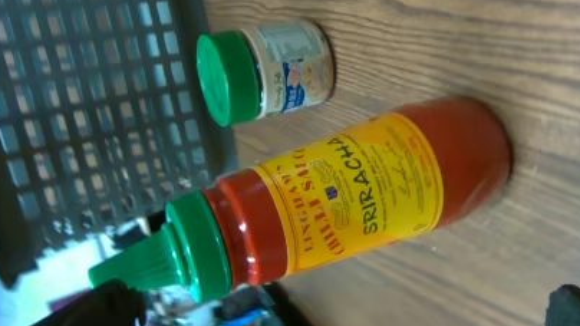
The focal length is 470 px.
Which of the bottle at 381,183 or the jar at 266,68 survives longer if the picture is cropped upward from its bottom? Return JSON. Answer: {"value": "the jar"}
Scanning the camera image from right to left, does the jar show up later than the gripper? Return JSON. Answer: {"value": "yes"}
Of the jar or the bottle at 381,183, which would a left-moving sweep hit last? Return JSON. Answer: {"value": "the jar"}
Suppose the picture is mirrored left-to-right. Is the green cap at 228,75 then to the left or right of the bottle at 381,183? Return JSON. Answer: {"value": "right"}
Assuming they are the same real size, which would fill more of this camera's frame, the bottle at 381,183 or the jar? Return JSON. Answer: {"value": "the bottle"}
